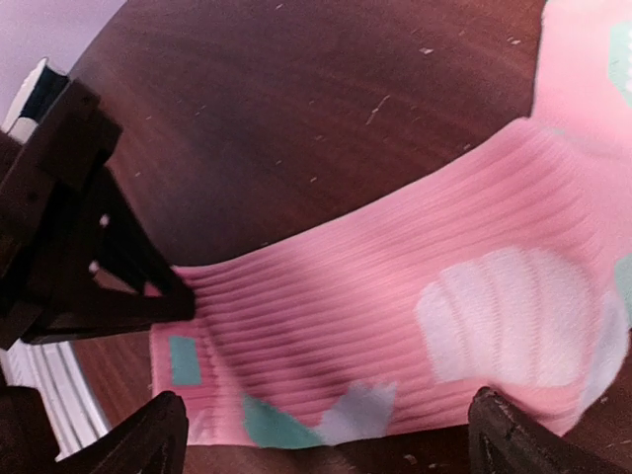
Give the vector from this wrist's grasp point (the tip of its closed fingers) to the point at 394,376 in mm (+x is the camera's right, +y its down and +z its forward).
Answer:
(24, -5, 17)

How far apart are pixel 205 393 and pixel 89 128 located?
0.375 feet

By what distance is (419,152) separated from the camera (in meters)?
0.135

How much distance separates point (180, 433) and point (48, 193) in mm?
82

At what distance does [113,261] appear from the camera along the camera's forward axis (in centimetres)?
13.3

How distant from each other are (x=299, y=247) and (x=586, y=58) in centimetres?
16.2

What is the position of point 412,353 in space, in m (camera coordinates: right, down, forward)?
(0.032, 0.041, 0.109)

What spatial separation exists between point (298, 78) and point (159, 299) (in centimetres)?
13.3

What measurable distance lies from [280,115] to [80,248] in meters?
0.118

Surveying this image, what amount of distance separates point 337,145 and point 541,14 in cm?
14.1

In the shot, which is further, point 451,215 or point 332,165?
point 332,165

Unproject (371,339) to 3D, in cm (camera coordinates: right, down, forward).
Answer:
(1.8, 3.7, 11.6)

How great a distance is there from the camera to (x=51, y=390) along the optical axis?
19.0 centimetres

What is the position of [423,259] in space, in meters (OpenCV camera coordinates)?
(0.037, 0.009, 0.118)

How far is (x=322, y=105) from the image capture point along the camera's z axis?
16.0 centimetres

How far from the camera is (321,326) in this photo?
0.123 metres

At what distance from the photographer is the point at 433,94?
0.140 m

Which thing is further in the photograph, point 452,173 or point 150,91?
point 150,91

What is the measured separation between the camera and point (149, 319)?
4.68 inches

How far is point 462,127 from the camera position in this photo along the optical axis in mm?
130

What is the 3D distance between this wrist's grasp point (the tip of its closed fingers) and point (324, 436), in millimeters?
33

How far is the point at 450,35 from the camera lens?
0.144m

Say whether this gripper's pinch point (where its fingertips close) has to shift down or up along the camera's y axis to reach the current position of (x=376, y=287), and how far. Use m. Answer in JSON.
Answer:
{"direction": "up", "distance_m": 0.035}

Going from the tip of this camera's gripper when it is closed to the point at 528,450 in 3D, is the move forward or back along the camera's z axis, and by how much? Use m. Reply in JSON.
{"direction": "back", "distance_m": 0.035}

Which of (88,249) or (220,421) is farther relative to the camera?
(220,421)

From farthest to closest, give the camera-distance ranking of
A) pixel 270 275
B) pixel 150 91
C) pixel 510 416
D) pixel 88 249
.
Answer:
pixel 150 91
pixel 270 275
pixel 88 249
pixel 510 416

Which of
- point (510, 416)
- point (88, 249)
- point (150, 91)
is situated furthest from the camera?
point (150, 91)
